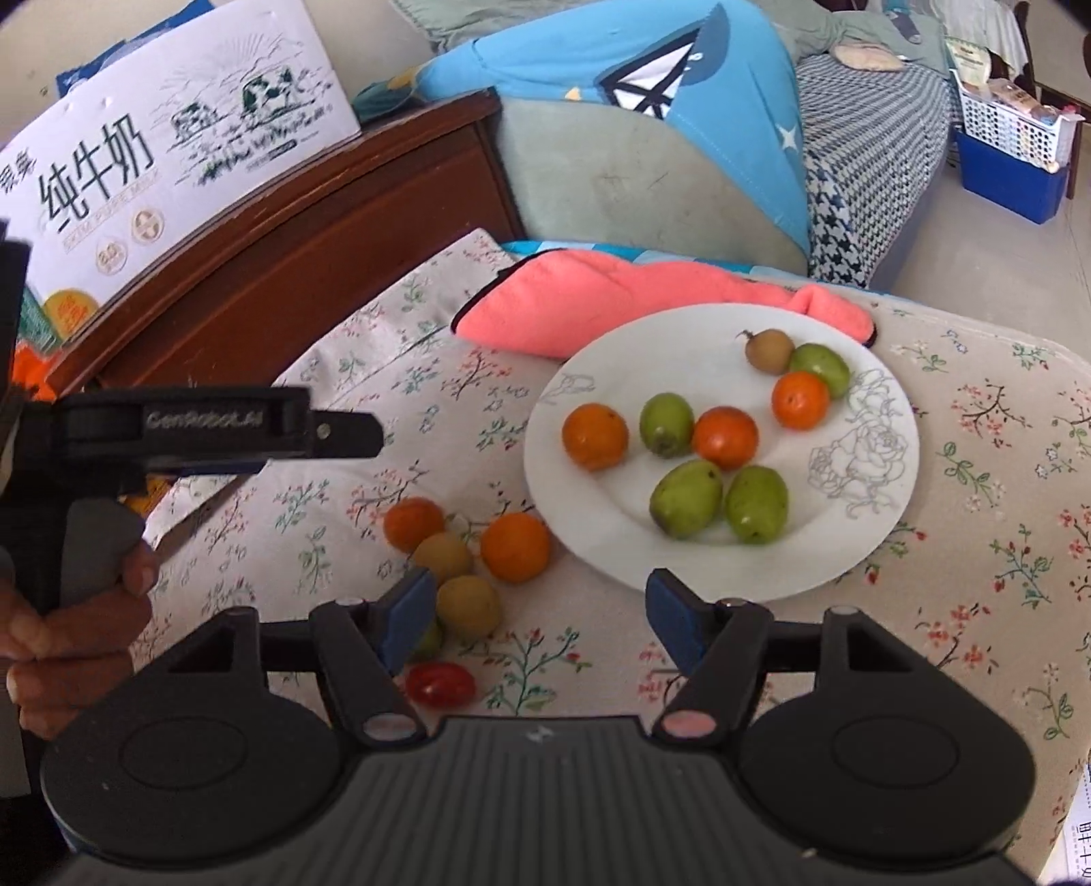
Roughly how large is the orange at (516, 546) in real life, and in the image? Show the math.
True size ≈ 3.2 cm
Edges: (486, 567), (546, 527)
Size in the image = sqrt((546 - 486)^2 + (567 - 527)^2) = 72 px
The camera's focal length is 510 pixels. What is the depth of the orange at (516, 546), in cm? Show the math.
Distance from the camera = focal length * true size / size in the image = 510 * 3.2 / 72 = 22.7 cm
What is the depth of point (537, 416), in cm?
28.0
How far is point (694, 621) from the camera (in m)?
0.091
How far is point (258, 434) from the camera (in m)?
0.134
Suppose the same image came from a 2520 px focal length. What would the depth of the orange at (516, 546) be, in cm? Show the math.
Distance from the camera = focal length * true size / size in the image = 2520 * 3.2 / 72 = 112.0 cm
